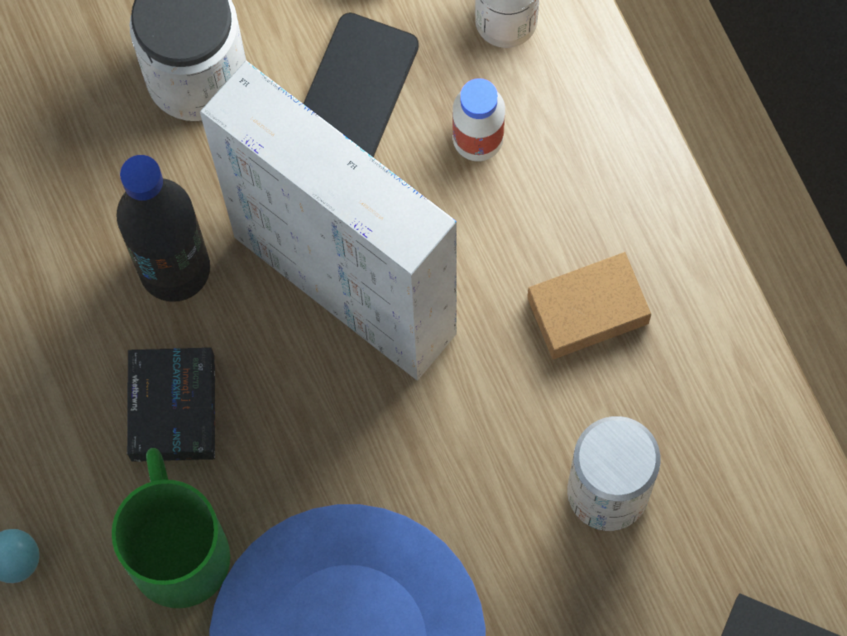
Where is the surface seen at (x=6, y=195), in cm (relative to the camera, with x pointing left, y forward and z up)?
(34.9, 208.5, 10.3)

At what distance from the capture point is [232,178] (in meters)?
1.896

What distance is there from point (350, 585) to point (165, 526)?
157 mm

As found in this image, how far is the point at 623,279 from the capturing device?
202.6cm

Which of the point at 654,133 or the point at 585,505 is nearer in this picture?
the point at 585,505

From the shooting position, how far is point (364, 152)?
70.11 inches

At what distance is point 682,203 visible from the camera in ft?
6.808

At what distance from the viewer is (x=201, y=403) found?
200.3 centimetres

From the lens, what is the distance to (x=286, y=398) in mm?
2033

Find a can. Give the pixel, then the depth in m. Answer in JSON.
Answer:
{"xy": [613, 473], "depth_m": 1.887}

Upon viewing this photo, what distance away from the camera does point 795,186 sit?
2740 mm

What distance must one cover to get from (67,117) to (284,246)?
26.1cm

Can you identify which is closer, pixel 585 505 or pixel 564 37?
pixel 585 505

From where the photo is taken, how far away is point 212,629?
6.440ft

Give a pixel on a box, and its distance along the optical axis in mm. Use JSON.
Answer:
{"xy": [171, 403], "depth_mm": 2003}

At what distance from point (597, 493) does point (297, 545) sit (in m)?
0.258

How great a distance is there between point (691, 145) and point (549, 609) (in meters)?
0.903

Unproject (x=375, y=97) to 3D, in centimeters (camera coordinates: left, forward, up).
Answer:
(4.1, 209.6, 18.5)
